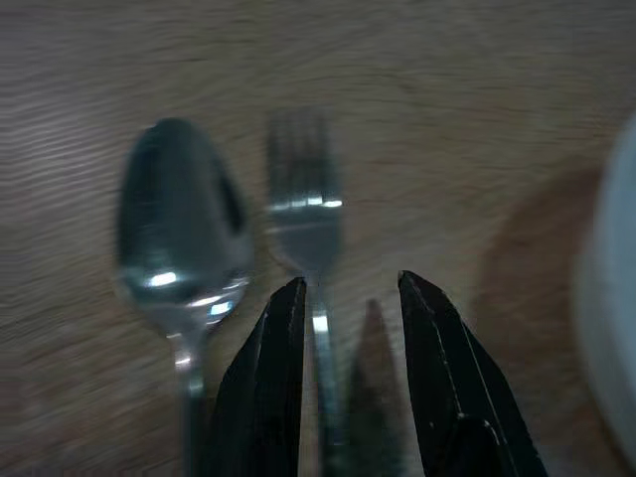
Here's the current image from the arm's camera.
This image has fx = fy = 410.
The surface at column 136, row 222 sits 0.105 meters from the camera.
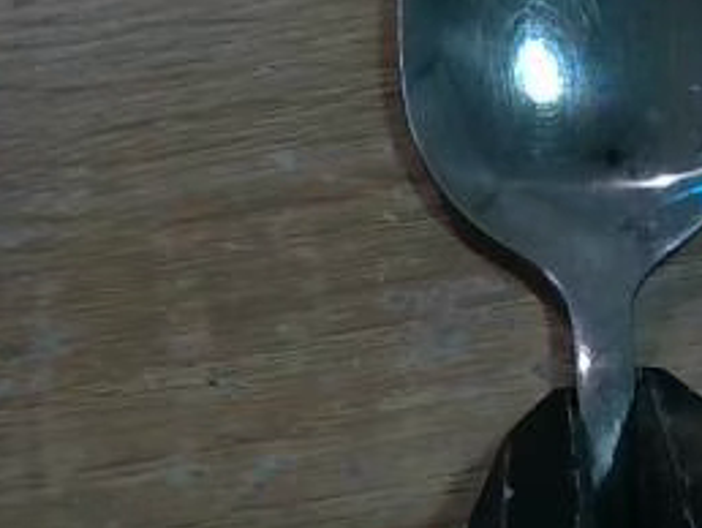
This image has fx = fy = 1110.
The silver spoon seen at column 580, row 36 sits 0.109 meters from the camera.
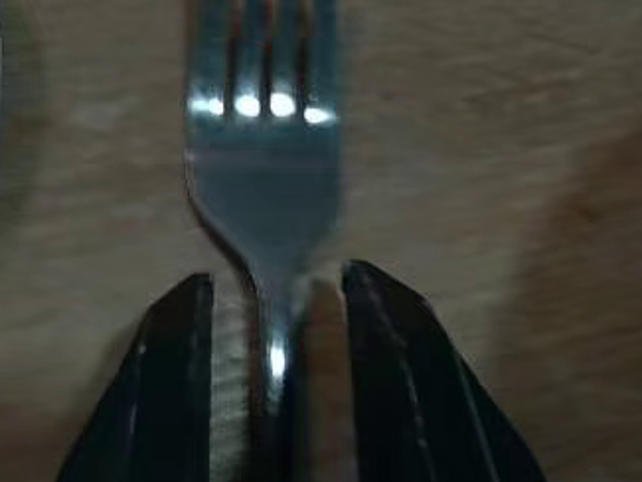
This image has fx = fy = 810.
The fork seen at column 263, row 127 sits 0.115 meters from the camera.
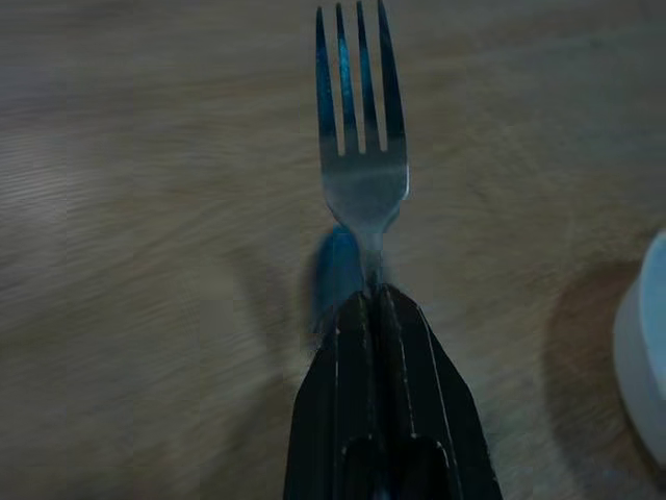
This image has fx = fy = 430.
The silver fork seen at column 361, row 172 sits 0.118 meters from the camera.
